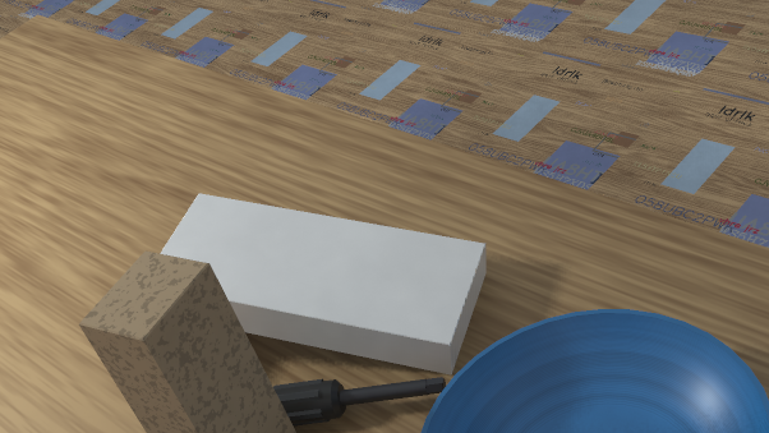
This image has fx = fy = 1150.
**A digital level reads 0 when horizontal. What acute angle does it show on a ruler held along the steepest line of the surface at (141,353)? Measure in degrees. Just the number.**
90

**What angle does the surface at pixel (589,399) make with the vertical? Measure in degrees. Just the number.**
62

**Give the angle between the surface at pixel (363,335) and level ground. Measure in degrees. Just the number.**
90

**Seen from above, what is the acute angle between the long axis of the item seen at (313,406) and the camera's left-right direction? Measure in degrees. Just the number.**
6

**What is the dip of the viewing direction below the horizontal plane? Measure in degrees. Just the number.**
37

